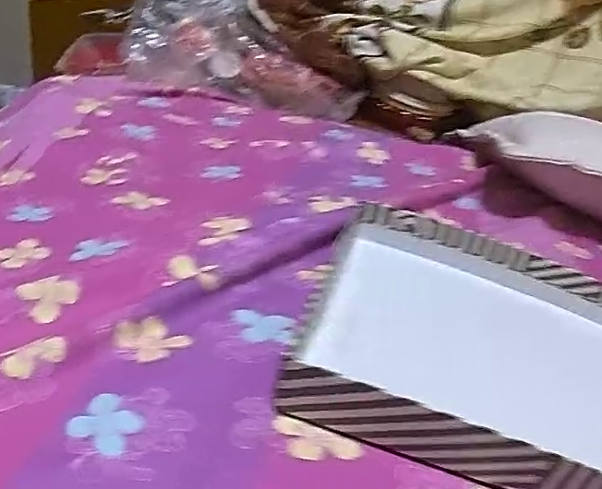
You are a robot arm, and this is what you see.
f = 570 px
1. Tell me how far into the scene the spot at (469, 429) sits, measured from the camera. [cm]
It's roughly 25.7 cm from the lens.
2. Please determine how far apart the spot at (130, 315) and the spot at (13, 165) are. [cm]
Somewhere around 31.8 cm.
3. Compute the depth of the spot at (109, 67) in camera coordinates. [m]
Roughly 0.894 m from the viewpoint.
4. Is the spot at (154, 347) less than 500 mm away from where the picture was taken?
yes
